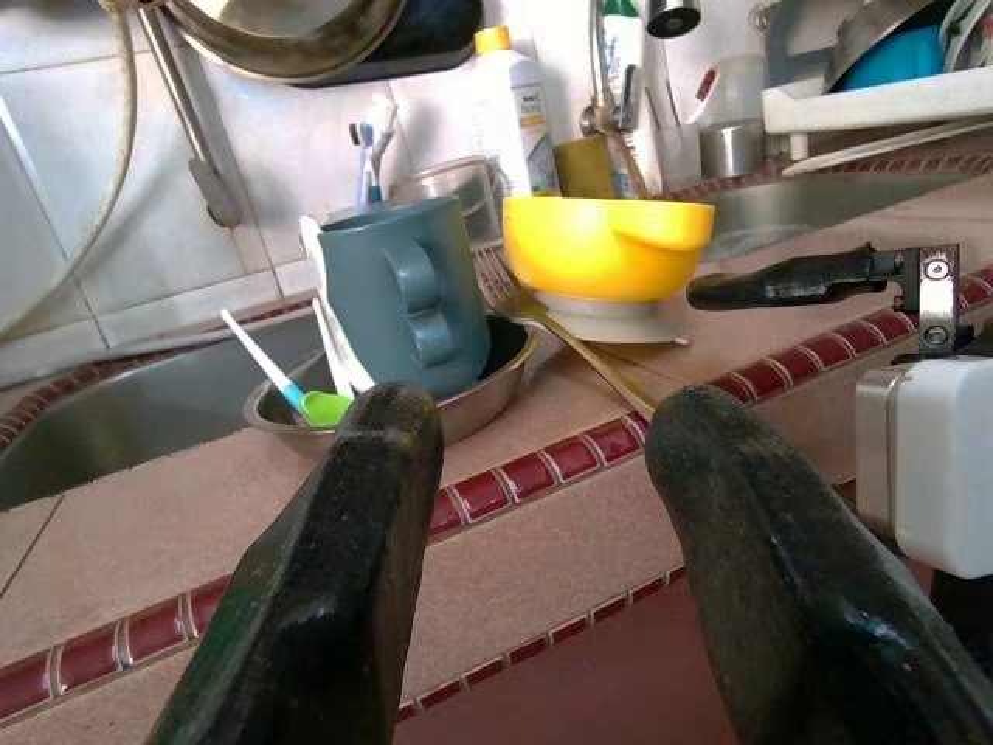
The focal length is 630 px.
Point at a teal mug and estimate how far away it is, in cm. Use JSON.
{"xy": [405, 298], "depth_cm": 25.5}
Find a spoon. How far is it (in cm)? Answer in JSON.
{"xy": [321, 410], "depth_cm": 29.9}
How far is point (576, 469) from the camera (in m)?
0.247
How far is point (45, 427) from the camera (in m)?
0.527
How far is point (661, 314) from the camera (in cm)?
30.9
